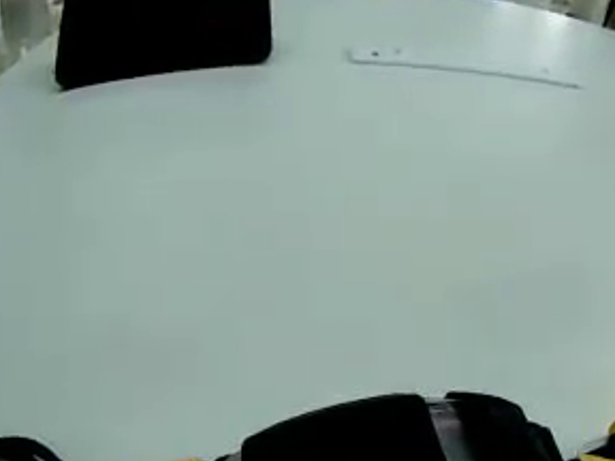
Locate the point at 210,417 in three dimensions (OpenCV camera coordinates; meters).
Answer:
(-0.040, 0.070, 0.161)

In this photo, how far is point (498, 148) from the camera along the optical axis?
33.1 centimetres

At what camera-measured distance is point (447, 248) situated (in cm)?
23.8

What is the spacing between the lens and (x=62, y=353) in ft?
0.586

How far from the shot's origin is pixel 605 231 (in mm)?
256

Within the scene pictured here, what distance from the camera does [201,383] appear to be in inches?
6.78

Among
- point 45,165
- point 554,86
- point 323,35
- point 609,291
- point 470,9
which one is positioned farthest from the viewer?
point 470,9

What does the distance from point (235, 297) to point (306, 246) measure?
0.049m

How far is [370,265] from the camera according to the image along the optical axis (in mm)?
226

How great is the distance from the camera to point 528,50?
59.1cm

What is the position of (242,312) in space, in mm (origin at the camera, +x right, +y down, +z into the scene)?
(-30, 36, 201)

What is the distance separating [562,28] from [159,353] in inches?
39.83

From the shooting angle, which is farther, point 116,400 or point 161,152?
point 161,152

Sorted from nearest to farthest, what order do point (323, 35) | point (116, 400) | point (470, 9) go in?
point (116, 400)
point (323, 35)
point (470, 9)

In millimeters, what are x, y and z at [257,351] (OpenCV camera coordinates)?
(-22, 50, 185)

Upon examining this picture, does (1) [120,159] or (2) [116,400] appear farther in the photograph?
(1) [120,159]

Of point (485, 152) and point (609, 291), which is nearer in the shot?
point (609, 291)

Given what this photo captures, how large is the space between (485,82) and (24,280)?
0.464m

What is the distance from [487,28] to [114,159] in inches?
25.14

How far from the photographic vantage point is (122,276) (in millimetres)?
216

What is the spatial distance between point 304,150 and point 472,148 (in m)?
0.129

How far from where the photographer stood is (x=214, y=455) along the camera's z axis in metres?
0.149

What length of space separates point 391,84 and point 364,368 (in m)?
0.316
